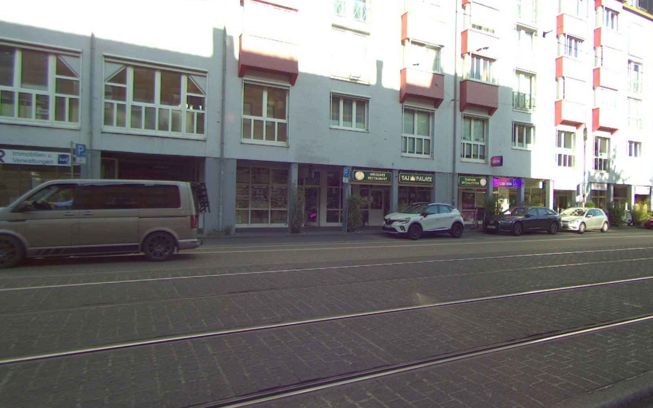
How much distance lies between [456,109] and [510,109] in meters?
4.56

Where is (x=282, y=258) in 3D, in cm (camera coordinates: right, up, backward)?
(-106, -124, -940)

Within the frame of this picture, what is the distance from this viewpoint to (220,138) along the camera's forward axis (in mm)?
15999

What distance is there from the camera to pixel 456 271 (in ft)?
24.9

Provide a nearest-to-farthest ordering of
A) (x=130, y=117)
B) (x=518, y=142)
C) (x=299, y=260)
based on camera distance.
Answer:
(x=299, y=260)
(x=130, y=117)
(x=518, y=142)

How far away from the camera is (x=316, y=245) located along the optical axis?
12.7 metres

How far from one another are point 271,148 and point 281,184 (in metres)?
3.72

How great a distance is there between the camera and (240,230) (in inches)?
643

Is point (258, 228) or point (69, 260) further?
point (258, 228)

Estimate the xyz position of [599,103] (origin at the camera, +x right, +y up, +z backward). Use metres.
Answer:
(19.31, 6.82, -27.76)

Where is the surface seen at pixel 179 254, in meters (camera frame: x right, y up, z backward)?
(-3.67, -1.21, -9.81)

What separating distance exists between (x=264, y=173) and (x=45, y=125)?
9.44 m

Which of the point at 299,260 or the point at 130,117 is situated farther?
the point at 130,117

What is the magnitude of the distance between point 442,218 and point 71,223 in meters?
14.8

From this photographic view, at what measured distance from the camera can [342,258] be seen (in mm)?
8804

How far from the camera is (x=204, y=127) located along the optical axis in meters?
15.8

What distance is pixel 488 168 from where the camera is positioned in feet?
76.4

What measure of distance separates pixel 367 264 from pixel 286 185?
1306 cm

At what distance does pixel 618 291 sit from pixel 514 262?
8.55 ft

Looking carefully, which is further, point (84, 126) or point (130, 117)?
point (130, 117)

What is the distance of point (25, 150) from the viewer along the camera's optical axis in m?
13.1

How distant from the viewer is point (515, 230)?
813 inches

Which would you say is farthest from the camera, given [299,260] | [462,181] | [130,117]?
[462,181]
